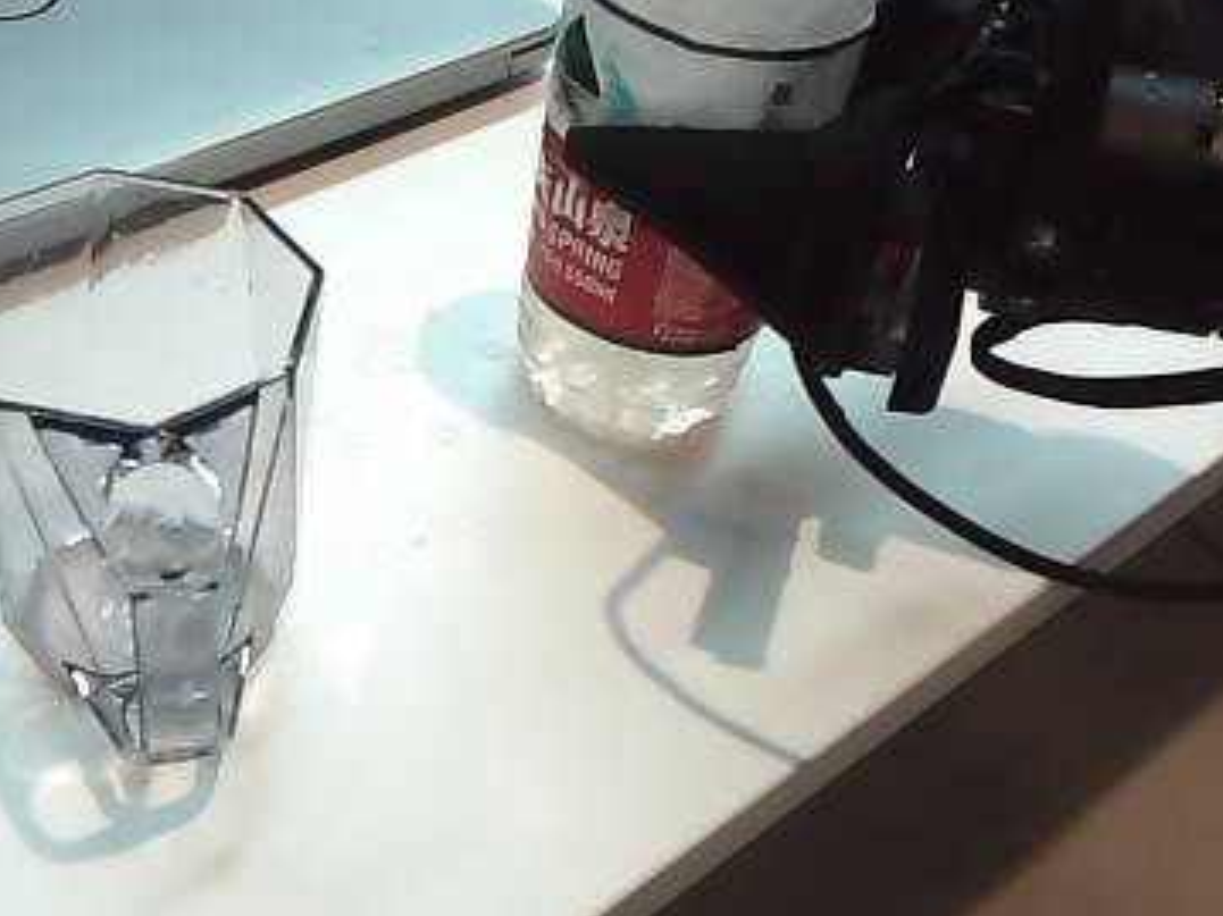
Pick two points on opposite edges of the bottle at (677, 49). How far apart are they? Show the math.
Real size ≈ 6.7 cm
Opposite edges: (559, 20), (846, 92)
Apparent size = √((846 - 559)² + (92 - 20)²) = 296 px
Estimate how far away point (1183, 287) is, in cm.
33.3
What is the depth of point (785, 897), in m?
1.23
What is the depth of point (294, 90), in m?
0.50
